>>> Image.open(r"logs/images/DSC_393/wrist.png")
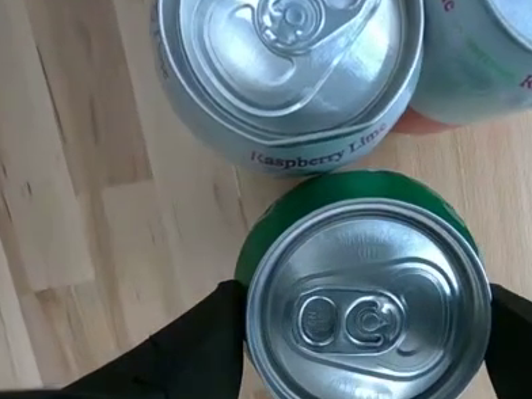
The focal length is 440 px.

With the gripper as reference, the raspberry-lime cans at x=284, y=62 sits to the left.
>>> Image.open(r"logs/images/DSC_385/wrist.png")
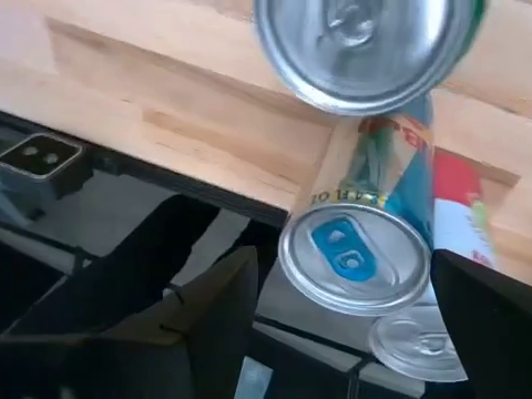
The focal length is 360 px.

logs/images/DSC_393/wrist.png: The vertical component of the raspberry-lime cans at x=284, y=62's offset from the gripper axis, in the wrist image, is 6 cm up.
